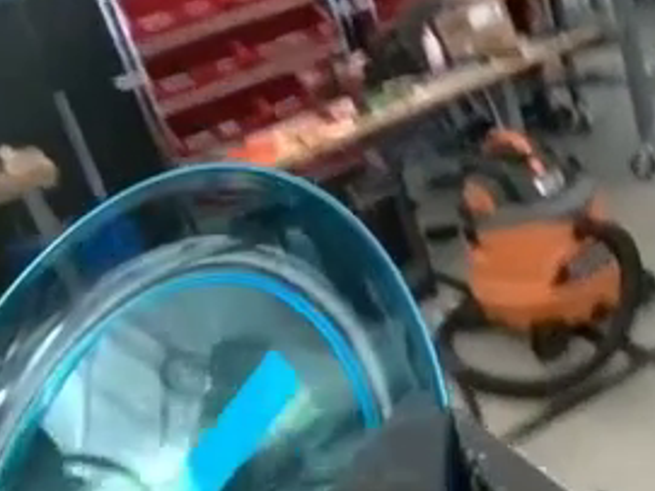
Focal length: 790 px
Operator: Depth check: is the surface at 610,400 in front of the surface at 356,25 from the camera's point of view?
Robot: yes
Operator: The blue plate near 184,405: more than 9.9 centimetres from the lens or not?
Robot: yes
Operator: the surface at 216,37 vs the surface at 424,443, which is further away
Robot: surface at 216,37
